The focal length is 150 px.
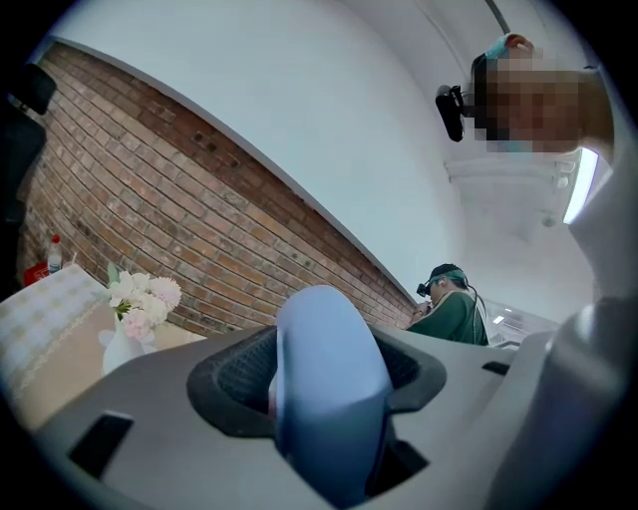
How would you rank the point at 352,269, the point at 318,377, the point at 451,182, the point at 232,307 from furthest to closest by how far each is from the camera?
the point at 451,182 > the point at 352,269 > the point at 232,307 > the point at 318,377

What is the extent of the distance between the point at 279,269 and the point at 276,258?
0.060 meters

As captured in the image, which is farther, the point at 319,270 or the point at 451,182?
the point at 451,182

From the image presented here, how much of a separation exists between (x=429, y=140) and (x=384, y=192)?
0.934m

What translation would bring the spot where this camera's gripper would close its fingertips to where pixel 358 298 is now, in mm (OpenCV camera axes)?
(288, 287, 988)

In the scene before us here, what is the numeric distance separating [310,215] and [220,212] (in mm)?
429

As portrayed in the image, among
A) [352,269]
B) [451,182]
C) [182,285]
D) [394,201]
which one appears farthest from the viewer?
[451,182]

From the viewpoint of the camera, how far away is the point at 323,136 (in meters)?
0.569

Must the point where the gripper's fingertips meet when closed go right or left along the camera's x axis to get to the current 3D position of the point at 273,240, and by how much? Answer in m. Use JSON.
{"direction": "left", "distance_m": 0.228}

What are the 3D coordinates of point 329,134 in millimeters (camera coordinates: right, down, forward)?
(46, -540, 579)

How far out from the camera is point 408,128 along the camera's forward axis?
0.835 meters

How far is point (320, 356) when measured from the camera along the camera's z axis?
0.085 metres

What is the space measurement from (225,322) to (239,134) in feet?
2.720

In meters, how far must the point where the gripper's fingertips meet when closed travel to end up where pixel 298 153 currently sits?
0.633

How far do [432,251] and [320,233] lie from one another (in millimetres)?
1183

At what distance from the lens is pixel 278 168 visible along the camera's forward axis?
1.771ft

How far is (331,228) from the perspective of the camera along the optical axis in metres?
0.851

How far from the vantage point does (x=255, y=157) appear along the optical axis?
0.544 meters

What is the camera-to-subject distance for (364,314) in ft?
3.871

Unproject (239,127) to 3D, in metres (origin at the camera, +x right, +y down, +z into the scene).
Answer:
(-0.289, -0.458, 0.415)

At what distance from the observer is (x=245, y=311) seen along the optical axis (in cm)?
69.1

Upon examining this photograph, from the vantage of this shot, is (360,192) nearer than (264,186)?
No

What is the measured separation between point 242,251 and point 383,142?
38.58 inches

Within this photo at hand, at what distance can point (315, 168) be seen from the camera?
0.586 meters

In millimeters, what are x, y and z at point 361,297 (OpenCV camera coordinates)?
(324, 339, 1115)

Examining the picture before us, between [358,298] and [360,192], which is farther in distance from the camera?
[358,298]

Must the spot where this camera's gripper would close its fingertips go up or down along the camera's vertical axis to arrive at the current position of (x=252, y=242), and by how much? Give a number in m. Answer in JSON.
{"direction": "up", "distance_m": 0.104}
